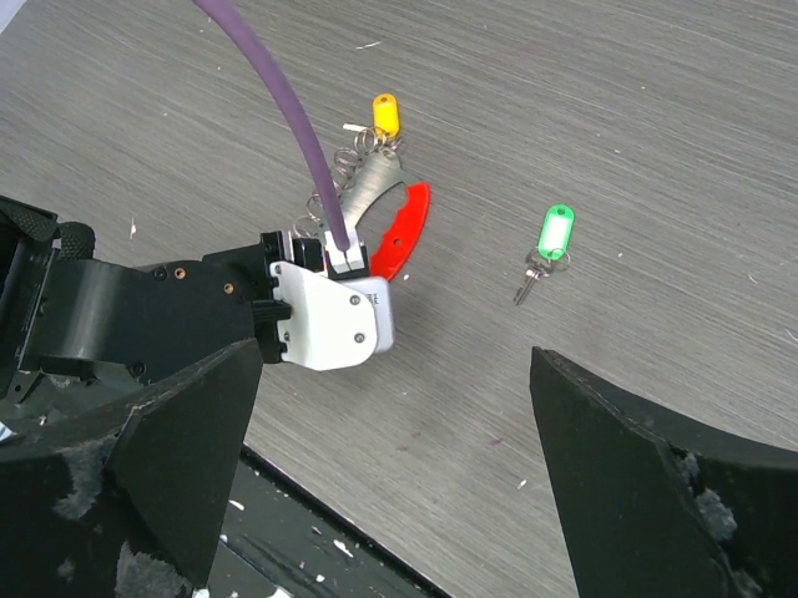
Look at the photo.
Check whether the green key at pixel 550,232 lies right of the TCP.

yes

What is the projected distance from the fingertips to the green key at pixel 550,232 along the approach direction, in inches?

8.4 inches more.

